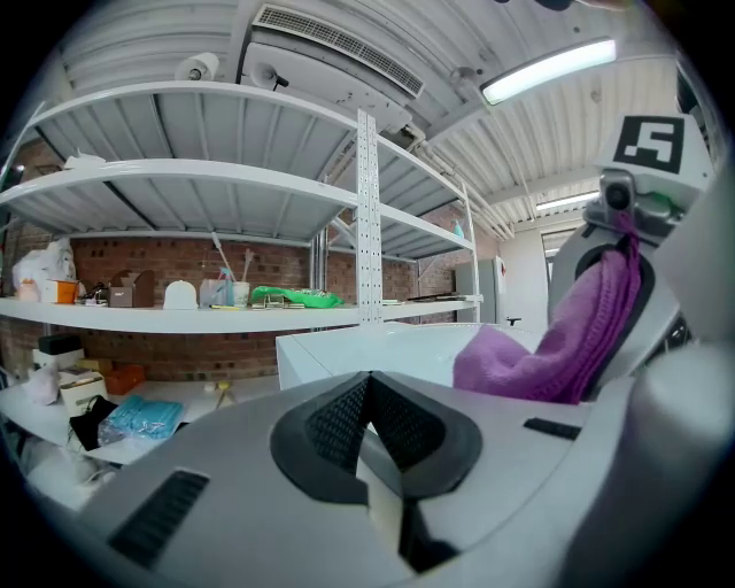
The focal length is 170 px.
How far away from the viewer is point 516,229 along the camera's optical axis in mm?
3686

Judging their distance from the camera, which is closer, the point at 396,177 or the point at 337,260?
the point at 396,177

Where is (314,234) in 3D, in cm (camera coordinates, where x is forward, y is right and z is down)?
(95.5, -30.8, -31.8)

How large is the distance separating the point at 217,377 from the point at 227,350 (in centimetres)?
18.3

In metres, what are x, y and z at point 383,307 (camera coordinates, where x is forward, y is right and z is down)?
(0.661, 0.060, 0.067)

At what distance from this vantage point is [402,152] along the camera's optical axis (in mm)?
792

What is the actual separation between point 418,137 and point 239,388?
2.37 meters

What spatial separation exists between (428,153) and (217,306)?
6.901ft

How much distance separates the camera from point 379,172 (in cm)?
99.5

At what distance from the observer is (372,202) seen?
25.38 inches

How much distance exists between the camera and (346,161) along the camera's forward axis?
3.076ft

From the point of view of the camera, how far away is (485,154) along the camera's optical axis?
1.71 meters

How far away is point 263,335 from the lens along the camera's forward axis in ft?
3.17

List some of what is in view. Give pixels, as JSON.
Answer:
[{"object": "cloth", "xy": [550, 345]}]

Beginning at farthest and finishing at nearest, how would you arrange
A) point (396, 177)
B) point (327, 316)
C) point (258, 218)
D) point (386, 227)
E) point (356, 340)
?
point (396, 177), point (386, 227), point (258, 218), point (327, 316), point (356, 340)

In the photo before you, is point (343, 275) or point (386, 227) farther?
point (343, 275)

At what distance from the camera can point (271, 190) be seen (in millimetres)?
517

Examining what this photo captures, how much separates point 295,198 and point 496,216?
3.51 meters
